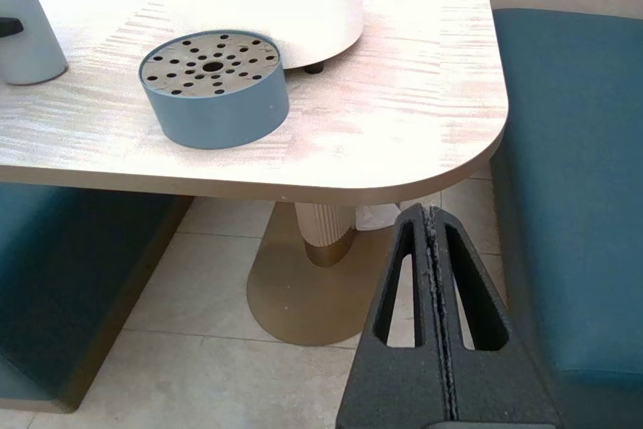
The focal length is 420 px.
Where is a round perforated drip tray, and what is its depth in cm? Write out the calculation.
Pixel: (211, 64)
Edges: (141, 75), (278, 53)
Size in pixels = √((278 − 141)² + (75 − 53)²) = 139 px
Real size ≈ 11.8 cm
Depth = focal length × real size / size in pixels = 420 × 11.8 / 139 = 35.7 cm
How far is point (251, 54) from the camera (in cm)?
38.2
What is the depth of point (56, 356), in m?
0.816
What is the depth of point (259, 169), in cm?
35.5
